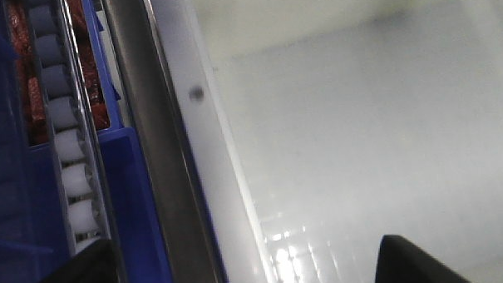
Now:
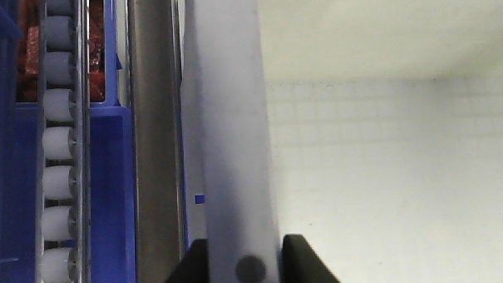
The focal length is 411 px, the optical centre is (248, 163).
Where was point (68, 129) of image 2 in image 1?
[83, 165]
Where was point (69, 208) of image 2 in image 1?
[99, 237]
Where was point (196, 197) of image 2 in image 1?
hidden
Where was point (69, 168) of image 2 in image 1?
[90, 201]
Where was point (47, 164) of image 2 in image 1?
[70, 202]
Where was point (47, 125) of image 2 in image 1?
[63, 166]
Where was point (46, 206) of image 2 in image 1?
[77, 240]
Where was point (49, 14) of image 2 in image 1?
[44, 66]
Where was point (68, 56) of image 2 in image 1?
[69, 99]
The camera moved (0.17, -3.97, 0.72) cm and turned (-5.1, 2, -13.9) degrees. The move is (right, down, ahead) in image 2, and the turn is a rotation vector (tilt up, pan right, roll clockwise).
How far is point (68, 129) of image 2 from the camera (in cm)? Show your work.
In image 1: (83, 165)
Lens distortion: small
Corrected for the turn = (83, 165) rotated by (5.1, -2, 13.9) degrees = (74, 86)
Parallax in y = 86 − 129 = -43 px
Pixels from centre = 86 − 163 = -77 px
Depth = (focal length × move down − pixels from centre × move ahead) ÷ parallax = (411 × (-3.97) − (-77) × 0.72) ÷ (-43) = (-1631.67 − (-55.44)) ÷ (-43) = -1576.23 ÷ (-43) = 36.7 cm
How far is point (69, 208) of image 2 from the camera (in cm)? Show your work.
In image 1: (99, 237)
Lens distortion: small
Corrected for the turn = (99, 237) rotated by (5.1, -2, 13.9) degrees = (75, 161)
Parallax in y = 161 − 208 = -47 px
Pixels from centre = 161 − 163 = -2 px
Depth = (focal length × move down − pixels from centre × move ahead) ÷ parallax = (411 × (-3.97) − (-2) × 0.72) ÷ (-47) = (-1631.67 − (-1.44)) ÷ (-47) = -1630.23 ÷ (-47) = 34.7 cm
